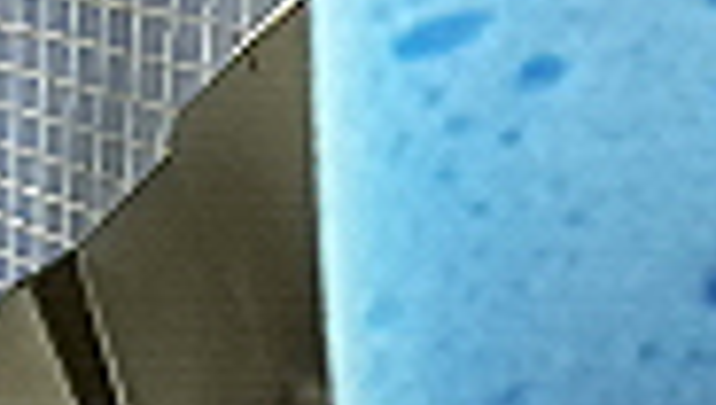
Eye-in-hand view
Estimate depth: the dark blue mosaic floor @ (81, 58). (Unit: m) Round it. 0.87
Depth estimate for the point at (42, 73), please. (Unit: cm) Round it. 92
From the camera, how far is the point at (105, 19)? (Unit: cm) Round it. 85
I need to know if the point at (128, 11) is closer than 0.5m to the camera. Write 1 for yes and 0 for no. 0
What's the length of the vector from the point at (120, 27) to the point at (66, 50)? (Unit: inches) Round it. 4
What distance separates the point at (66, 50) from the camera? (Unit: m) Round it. 0.89
